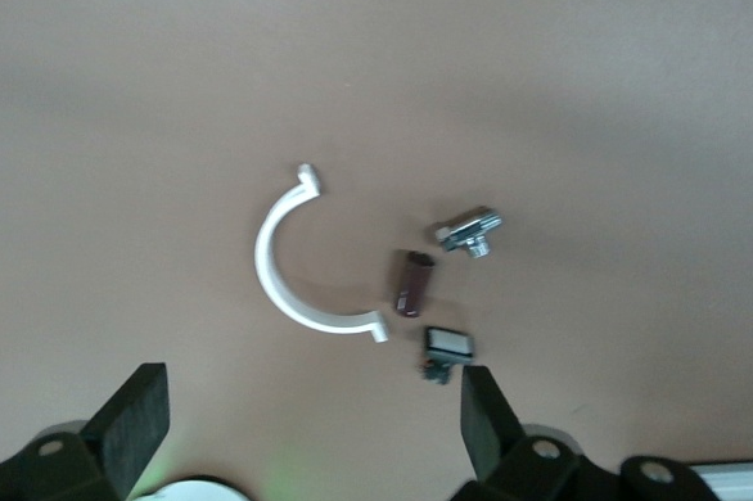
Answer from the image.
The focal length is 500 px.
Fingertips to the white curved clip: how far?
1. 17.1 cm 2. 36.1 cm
2
